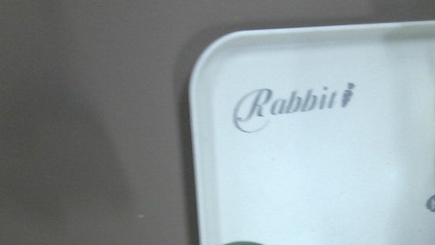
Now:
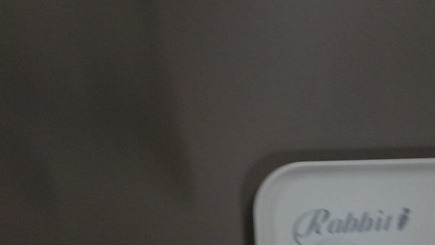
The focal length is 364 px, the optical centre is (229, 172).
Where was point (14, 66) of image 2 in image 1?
out of view
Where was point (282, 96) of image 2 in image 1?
out of view
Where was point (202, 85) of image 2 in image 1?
out of view
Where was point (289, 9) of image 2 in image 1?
out of view
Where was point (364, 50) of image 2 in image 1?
out of view
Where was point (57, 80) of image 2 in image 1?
out of view
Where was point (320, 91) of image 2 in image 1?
out of view
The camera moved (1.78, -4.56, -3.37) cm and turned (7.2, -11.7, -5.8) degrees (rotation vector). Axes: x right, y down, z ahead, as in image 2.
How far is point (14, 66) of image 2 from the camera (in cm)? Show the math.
Match in image 1: out of view, so can't triangulate
Depth by eye ~ 25.4 cm
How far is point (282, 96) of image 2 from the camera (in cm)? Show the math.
Match in image 1: out of view, so can't triangulate
Depth by eye ~ 26.6 cm
